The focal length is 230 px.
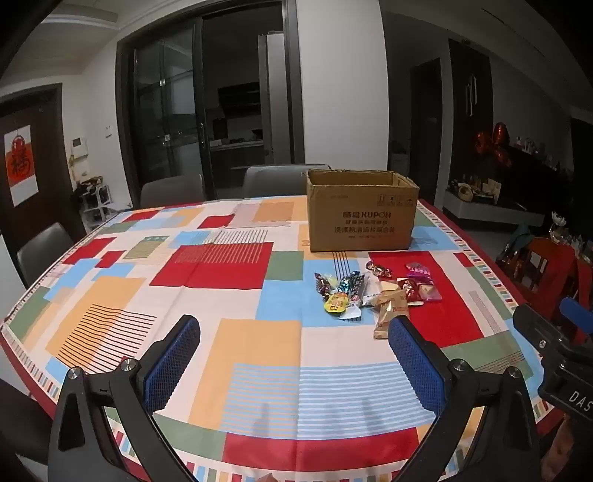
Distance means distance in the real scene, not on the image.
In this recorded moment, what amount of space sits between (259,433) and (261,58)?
203.9cm

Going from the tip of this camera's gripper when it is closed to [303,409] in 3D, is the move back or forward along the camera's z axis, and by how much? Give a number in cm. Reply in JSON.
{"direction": "forward", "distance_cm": 8.4}

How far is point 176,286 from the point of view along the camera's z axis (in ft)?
1.352

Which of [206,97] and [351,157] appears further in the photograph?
[206,97]

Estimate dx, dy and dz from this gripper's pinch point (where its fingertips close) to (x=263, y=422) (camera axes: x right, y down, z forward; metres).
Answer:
(-0.034, 0.154, 0.071)

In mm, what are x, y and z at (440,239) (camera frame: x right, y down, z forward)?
(397, -34, 524)

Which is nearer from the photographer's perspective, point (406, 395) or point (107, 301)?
point (406, 395)

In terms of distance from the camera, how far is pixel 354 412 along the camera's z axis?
0.669ft

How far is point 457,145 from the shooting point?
1887 mm

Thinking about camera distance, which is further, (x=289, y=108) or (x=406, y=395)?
(x=289, y=108)

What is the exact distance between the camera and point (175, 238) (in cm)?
60.7

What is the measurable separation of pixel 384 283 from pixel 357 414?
0.237m

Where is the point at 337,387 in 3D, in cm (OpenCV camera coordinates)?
(5.2, 16.2, 23.6)

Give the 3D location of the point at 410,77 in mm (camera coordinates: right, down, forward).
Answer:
(1814, -2710, 2406)

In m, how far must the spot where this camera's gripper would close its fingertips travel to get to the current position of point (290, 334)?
0.201

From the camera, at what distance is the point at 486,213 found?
186.8 centimetres

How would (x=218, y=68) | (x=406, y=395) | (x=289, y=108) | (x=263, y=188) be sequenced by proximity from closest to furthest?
(x=406, y=395) → (x=263, y=188) → (x=289, y=108) → (x=218, y=68)

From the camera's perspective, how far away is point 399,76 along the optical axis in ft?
8.328

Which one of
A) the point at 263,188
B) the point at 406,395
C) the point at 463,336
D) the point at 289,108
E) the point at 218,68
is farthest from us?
the point at 218,68

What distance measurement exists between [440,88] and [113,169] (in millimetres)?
3684

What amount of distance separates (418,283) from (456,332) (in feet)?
0.397

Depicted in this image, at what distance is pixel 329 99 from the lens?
1246 mm

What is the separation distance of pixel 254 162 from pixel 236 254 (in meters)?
3.207

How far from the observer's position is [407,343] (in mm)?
84

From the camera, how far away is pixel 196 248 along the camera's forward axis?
1.785 ft

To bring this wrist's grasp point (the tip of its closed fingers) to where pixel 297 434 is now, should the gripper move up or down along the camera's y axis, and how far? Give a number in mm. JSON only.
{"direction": "down", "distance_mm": 160}

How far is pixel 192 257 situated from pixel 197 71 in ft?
5.267
